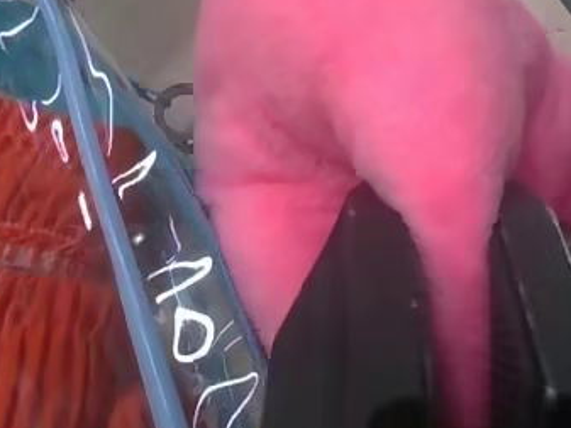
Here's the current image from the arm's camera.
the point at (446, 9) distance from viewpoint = 3 in
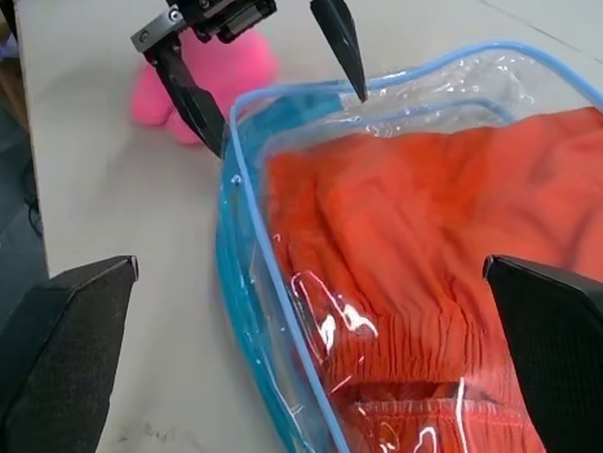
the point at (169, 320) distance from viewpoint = 10 in
